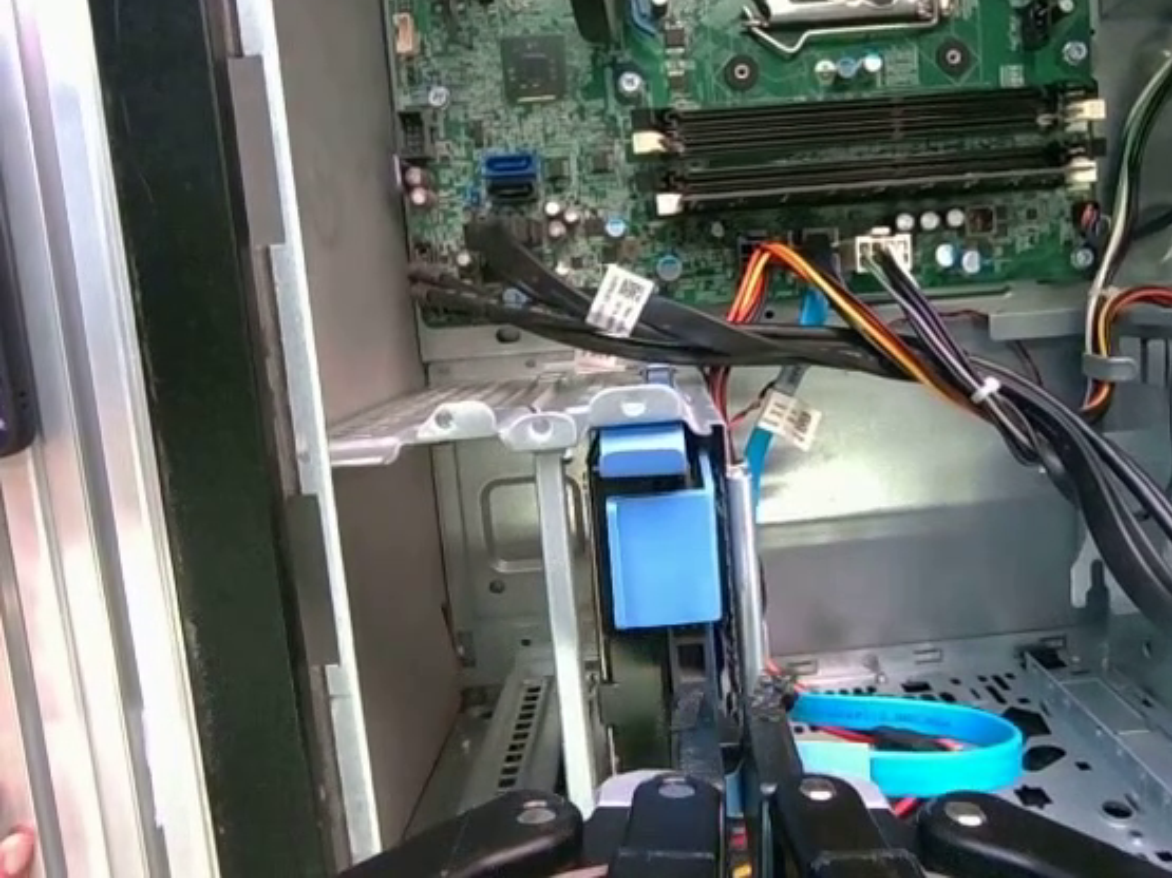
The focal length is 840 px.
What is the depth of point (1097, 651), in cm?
32.4
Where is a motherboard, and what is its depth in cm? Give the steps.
Pixel: (664, 66)
Edges: (393, 84), (1092, 84)
Size in pixels = 1092 - 393 = 699 px
Actual size ≈ 24.0 cm
Depth = focal length * actual size / size in pixels = 840 * 24.0 / 699 = 28.8 cm
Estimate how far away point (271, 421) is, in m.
0.144
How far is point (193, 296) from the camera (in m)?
0.138
